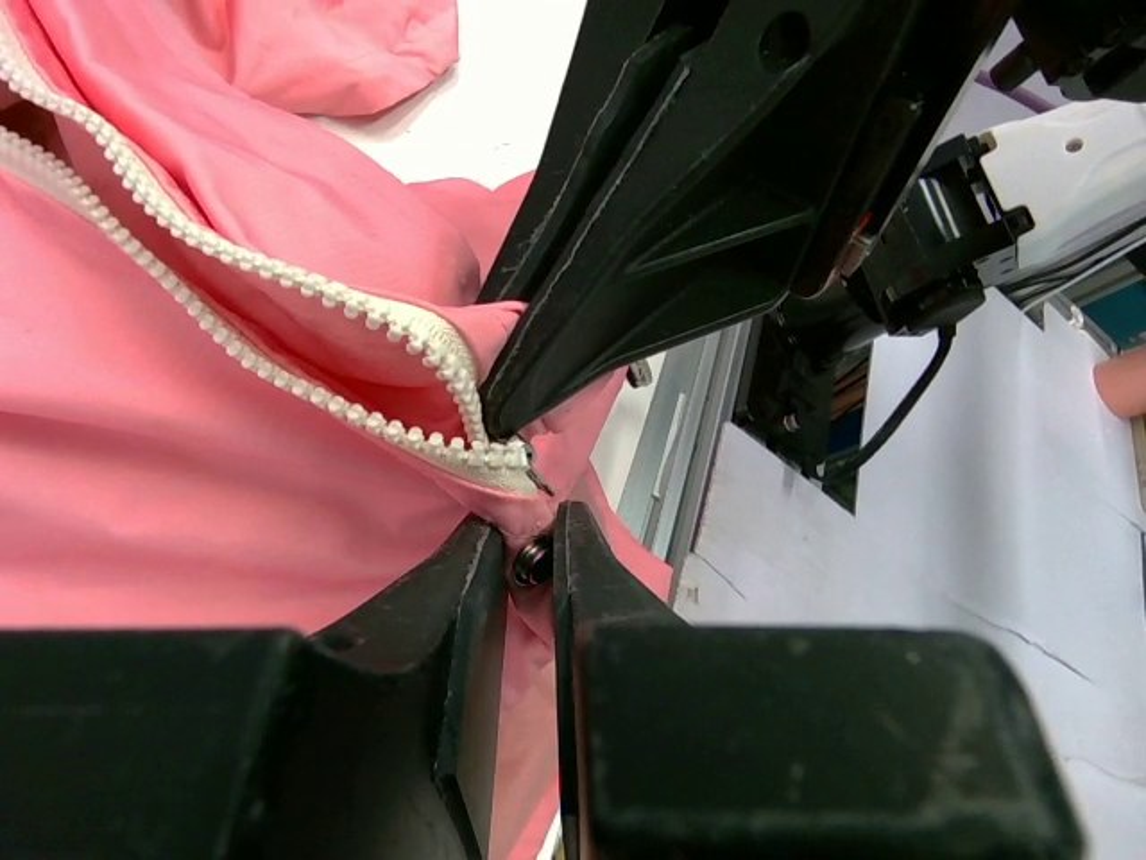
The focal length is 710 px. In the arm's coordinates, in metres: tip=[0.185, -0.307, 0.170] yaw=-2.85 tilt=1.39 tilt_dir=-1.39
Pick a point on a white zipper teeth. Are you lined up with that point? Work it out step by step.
White zipper teeth: at (495, 464)
Spot straight below the gripper: (344, 641)
Error right in the image ≈ -0.017 m (as if seen from straight overhead; perspective puts the point's pixel right of the landing spot)
Error up in the image ≈ 0.002 m
Image right, in the arm's axes = (cos(yaw), sin(yaw)) = (cos(-2.85), sin(-2.85)) = (-0.958, -0.287)
Image up, in the arm's axes = (-sin(yaw), cos(yaw)) = (0.287, -0.958)
Move = error right × image right + error up × image up = -0.017 × (-0.958, -0.287) + 0.002 × (0.287, -0.958) = (0.017, 0.003) m
New position = tip + move = (0.185, -0.307) + (0.017, 0.003) = (0.202, -0.304) m
Distance to move = √(0.017² + 0.003²) = 0.017 m
Lined up (within 0.02 m)? 0.017 < 0.02, so yes
